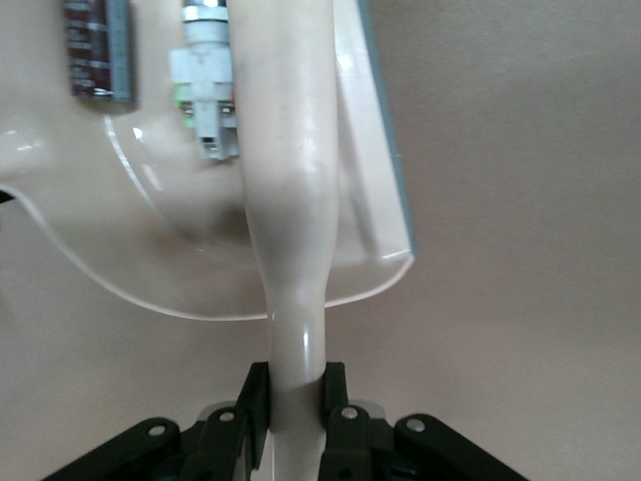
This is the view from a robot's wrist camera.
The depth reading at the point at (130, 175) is 8.1 inches.
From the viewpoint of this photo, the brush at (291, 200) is 5.7 inches away.
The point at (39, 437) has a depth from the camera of 12.0 inches.
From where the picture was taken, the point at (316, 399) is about 6.1 inches away.
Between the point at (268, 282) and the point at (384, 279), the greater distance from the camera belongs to the point at (384, 279).
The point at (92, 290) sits 9.9 inches from the camera.
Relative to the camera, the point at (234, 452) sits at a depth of 3.7 inches.
